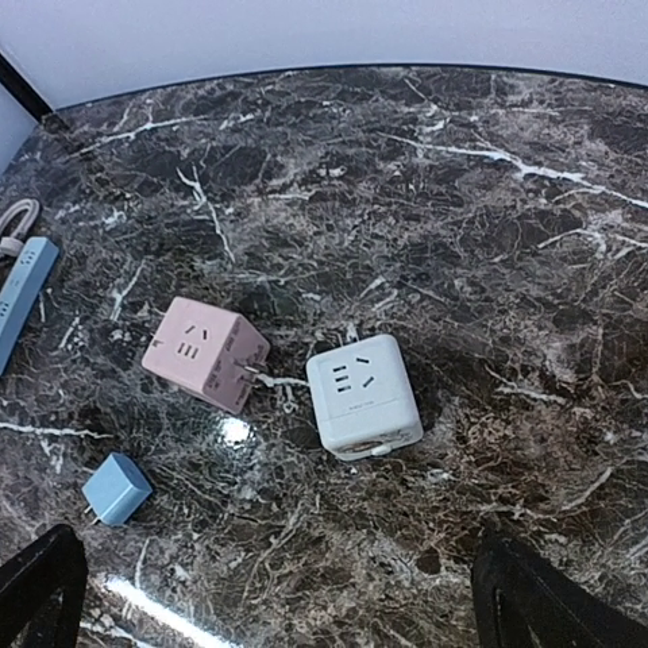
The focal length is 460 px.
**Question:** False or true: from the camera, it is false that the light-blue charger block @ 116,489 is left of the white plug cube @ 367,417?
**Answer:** False

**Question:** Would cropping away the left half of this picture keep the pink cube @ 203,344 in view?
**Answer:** No

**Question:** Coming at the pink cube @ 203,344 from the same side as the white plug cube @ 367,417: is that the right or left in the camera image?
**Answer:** Right

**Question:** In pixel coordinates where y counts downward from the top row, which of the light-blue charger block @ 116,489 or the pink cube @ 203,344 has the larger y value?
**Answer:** The light-blue charger block

